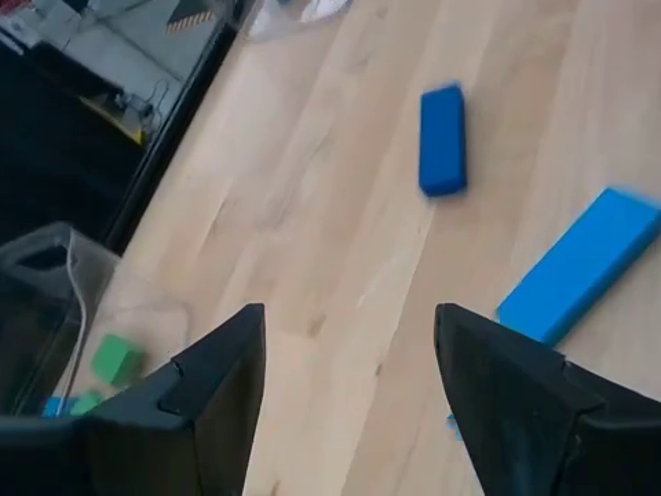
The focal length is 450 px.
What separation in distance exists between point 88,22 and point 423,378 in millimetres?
3933

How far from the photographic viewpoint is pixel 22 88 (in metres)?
1.217

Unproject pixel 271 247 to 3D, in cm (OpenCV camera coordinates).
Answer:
(-4.3, 0.0, 32.1)

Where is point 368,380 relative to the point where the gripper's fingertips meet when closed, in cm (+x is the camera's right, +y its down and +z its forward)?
(1.6, 5.0, 12.8)

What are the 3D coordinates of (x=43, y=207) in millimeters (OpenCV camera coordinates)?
(-853, -121, 1272)

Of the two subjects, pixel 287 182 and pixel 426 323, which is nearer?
pixel 426 323

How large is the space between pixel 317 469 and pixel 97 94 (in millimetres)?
2804

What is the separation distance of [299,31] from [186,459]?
17.75 inches

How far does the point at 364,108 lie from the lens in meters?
0.338

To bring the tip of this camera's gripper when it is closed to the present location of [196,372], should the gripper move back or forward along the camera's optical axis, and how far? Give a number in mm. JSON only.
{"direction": "back", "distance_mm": 41}

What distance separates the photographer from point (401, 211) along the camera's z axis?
276mm

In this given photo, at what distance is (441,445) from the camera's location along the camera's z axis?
20.6 cm

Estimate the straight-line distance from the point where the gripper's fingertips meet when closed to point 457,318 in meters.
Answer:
0.028

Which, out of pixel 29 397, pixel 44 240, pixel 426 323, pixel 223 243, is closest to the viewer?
pixel 426 323

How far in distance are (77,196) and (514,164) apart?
142.8 cm

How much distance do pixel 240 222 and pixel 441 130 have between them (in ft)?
0.552

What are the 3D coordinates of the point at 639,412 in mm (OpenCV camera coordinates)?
(40, 21, 59)

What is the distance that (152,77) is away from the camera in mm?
2975

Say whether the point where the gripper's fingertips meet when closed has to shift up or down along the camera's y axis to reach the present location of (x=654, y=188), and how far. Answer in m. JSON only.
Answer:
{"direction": "up", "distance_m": 0.047}

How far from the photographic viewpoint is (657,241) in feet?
0.654

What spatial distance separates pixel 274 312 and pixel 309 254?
45mm

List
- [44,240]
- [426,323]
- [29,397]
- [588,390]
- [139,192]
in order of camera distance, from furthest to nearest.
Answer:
[139,192]
[29,397]
[44,240]
[426,323]
[588,390]

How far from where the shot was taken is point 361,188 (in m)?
0.302

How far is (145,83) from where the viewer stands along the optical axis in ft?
9.633

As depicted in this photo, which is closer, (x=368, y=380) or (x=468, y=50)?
(x=368, y=380)

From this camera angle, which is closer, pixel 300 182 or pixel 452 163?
pixel 452 163

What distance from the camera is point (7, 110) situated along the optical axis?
1186mm
